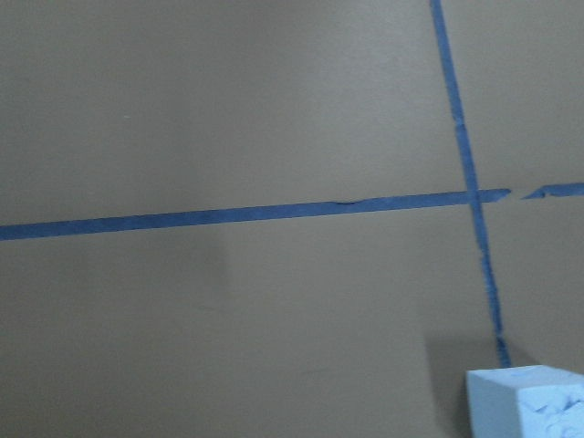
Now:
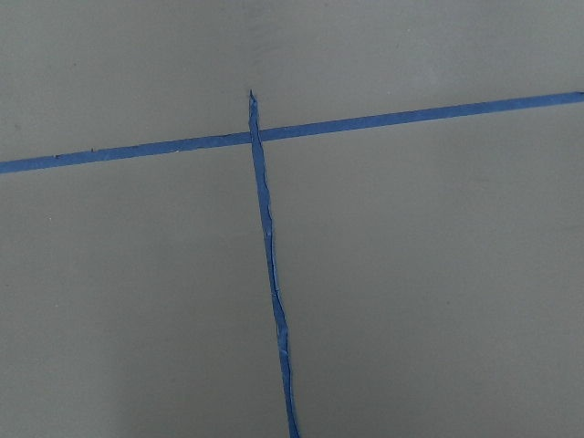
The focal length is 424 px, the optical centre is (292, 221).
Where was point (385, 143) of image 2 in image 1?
[167, 248]
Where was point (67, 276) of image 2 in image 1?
out of view
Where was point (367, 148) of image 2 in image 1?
[144, 253]
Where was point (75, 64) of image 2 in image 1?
out of view
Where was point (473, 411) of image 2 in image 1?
out of view
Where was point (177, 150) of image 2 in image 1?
out of view
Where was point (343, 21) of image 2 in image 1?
[128, 103]
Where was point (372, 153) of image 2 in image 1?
[150, 260]
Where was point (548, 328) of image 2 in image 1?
out of view
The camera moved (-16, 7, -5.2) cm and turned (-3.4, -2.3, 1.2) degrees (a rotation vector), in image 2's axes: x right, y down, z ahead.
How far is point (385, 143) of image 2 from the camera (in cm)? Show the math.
Match in image 1: (167, 248)
Lens distortion: small
Corrected for the turn = (167, 248) rotated by (3.4, 2.3, -1.2) degrees = (186, 225)
Shift in x = 186 − 385 = -199 px
Pixels from centre = 186 − 292 = -106 px
Depth = (focal length × move right − pixels from centre × move ahead) / shift = (424 × (-16) − (-106) × (-5.2)) / (-199) = (-6784 − 551.2) / (-199) = -7335.2 / (-199) = 36.9 cm
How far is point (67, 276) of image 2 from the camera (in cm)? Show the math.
Match in image 1: out of view, so can't triangulate
Estimated depth ≈ 34.5 cm
